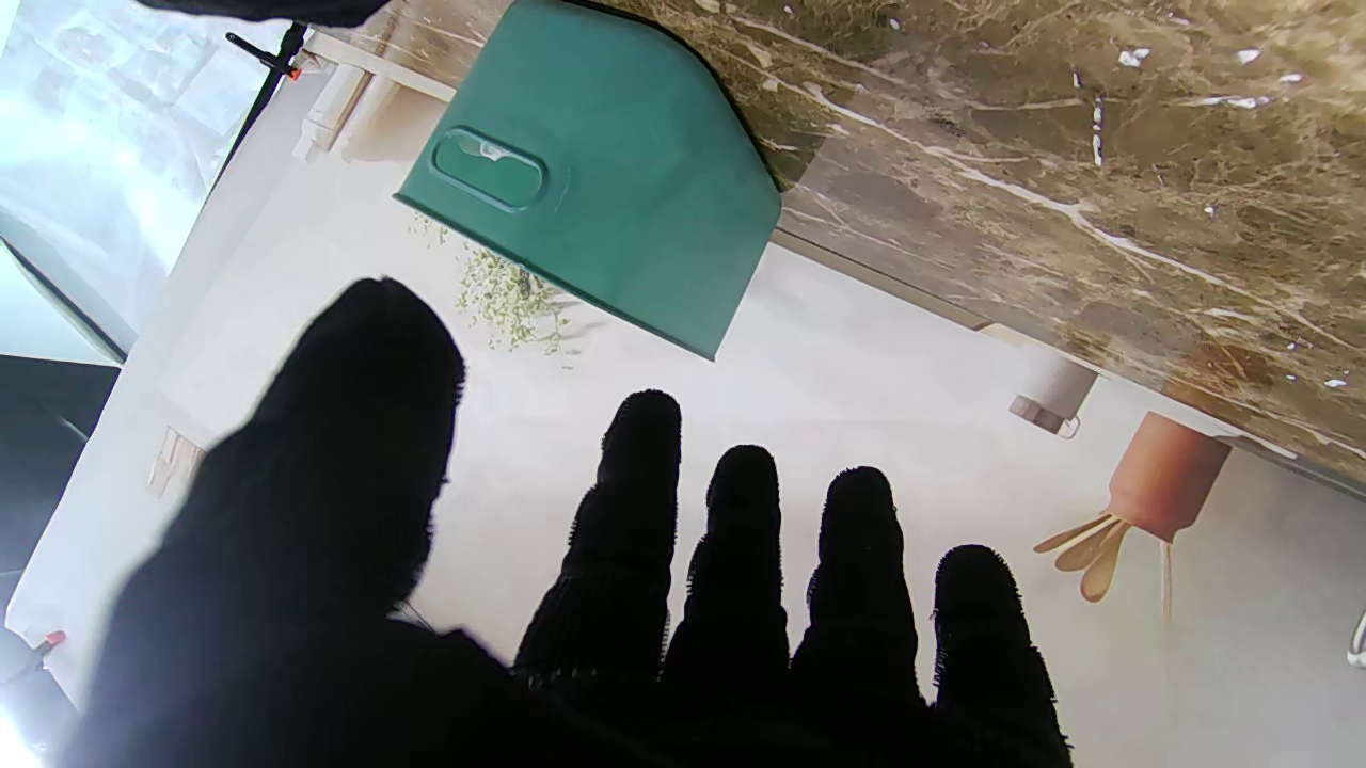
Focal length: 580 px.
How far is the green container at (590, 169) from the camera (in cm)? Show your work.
Real size: about 14.3 cm
Opposite edges: (552, 281), (680, 44)
Size in the image = sqrt((680 - 552)^2 + (281 - 44)^2) = 269 px
Depth = focal length * real size / size in the image = 580 * 14.3 / 269 = 30.8 cm
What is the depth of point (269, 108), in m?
0.982
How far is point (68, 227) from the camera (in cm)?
168.3
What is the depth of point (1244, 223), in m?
0.218
